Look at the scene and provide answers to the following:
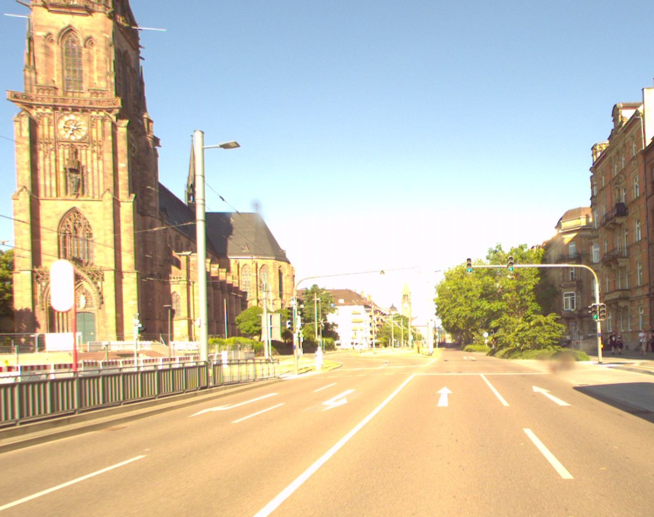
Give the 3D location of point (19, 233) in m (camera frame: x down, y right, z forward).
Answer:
(-2.03, -34.93, 68.67)

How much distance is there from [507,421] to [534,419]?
1.90ft

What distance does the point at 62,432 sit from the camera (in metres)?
10.5

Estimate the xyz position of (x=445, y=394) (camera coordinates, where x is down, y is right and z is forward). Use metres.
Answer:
(3.71, 3.30, 12.51)

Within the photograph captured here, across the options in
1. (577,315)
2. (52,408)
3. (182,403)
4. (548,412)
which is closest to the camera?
(548,412)

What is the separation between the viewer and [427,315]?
4608cm

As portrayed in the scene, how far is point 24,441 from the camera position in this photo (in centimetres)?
975

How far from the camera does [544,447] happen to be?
5.86m

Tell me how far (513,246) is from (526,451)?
67.7m

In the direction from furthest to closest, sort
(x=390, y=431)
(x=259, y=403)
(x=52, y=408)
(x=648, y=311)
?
(x=648, y=311) > (x=259, y=403) > (x=52, y=408) > (x=390, y=431)

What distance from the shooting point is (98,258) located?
69.5 metres

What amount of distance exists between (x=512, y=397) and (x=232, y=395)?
9738 mm

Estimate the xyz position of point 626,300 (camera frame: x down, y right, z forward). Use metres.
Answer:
(3.08, 25.65, 36.07)

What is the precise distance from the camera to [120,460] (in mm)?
7627

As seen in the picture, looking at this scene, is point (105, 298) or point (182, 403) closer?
point (182, 403)

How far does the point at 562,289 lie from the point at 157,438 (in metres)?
59.7

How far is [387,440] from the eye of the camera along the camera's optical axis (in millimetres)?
7032

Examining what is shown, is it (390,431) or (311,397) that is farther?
(311,397)

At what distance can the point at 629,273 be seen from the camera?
120 feet

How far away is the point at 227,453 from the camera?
23.6ft

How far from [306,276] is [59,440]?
58.9 ft

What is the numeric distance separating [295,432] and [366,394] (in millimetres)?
5898

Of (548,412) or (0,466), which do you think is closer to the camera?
(0,466)
